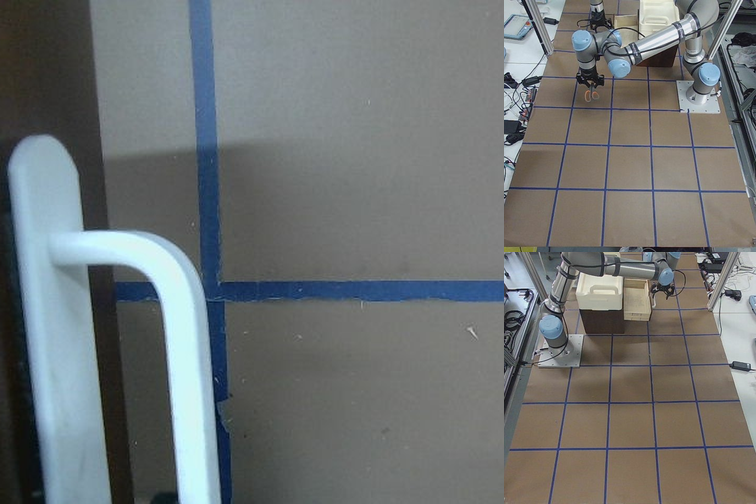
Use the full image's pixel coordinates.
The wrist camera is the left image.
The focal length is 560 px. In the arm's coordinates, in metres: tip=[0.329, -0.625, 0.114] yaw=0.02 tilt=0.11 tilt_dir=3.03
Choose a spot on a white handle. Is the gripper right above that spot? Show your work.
White handle: at (185, 402)
Where the gripper would land: (365, 396)
Offset right in the image ~ -0.039 m
Offset up in the image ~ 0.035 m
Image right, in the arm's axes = (cos(yaw), sin(yaw)) = (cos(0.02), sin(0.02)) = (1.000, 0.020)
Image up, in the arm's axes = (-sin(yaw), cos(yaw)) = (-0.020, 1.000)
Move = offset right * image right + offset up * image up = -0.039 * (1.000, 0.020) + 0.035 * (-0.020, 1.000) = (-0.040, 0.034) m
Target = tip + move = (0.329, -0.625) + (-0.040, 0.034) = (0.289, -0.591) m
Length of the move = sqrt((-0.040)**2 + 0.034**2) = 0.052 m
Lined up (within 0.02 m)? 0.052 >= 0.02, so no
